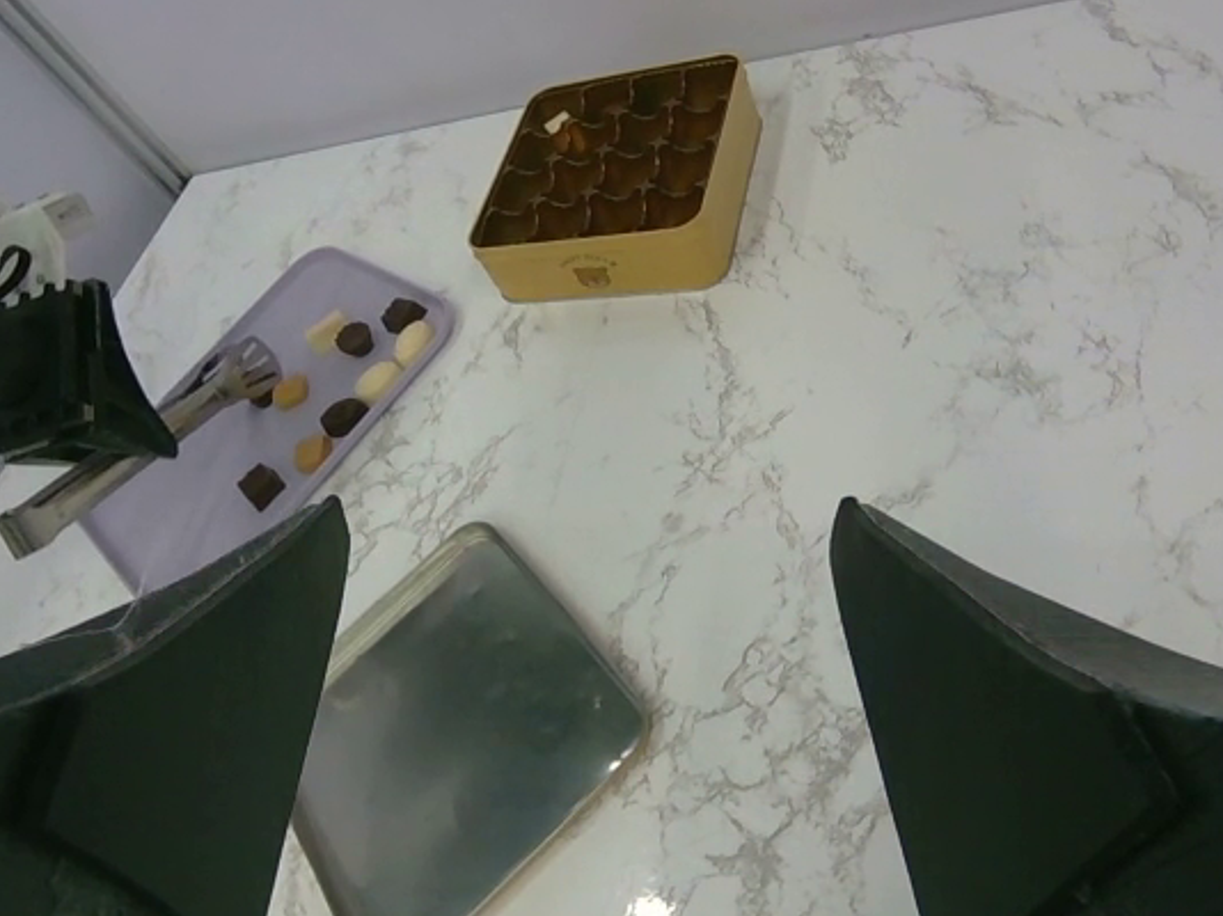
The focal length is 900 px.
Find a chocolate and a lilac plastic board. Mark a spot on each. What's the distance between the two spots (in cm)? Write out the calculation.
Chocolate: pixel (262, 484), depth ≈ 64.8 cm
Lilac plastic board: pixel (179, 514), depth ≈ 68.0 cm
Gap in the image plane ≈ 8.0 cm
Depth gap = 68.0 − 64.8 = 3.2 cm
Straight-line distance = √(gap in the image plane² + depth gap²) = √(8.0² + 3.2²) = 8.6 cm
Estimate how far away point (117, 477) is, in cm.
55.4
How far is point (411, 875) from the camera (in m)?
0.448
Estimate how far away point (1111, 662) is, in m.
0.080
